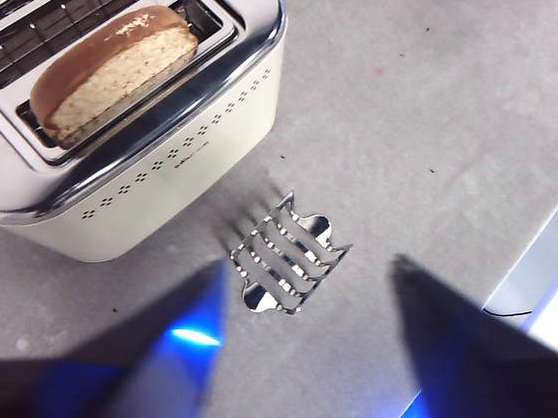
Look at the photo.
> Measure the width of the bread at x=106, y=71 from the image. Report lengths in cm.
4.7 centimeters
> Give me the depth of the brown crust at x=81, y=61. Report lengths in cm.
24.4 centimeters
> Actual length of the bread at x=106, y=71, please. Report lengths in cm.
9.9 centimeters
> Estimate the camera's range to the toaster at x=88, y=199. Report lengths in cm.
28.5 centimeters
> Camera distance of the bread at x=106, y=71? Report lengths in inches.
10.0 inches
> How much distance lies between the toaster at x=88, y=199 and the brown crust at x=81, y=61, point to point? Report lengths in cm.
8.8 centimeters
